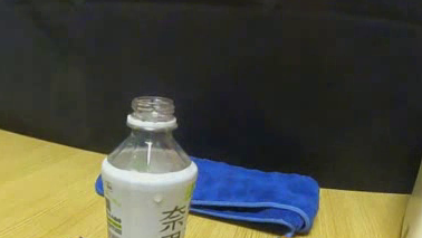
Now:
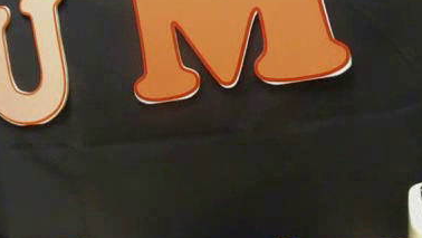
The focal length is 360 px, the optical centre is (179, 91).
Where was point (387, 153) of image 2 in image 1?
[416, 75]
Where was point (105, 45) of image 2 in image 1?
out of view
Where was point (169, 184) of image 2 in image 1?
[163, 58]
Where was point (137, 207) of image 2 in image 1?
[123, 80]
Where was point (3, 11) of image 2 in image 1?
out of view
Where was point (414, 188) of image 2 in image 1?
out of view
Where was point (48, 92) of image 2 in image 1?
out of view
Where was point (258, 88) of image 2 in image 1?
out of view
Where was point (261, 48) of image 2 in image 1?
out of view
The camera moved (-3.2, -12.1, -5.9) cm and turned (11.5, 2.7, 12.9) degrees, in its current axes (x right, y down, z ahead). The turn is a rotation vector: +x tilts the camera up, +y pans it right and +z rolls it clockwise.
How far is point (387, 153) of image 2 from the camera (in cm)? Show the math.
Match in image 1: (416, 75)
Lens distortion: too large to triangulate
Estimated depth ≈ 49.1 cm
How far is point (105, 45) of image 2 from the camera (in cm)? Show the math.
Match in image 1: out of view, so can't triangulate
Estimated depth ≈ 62.1 cm
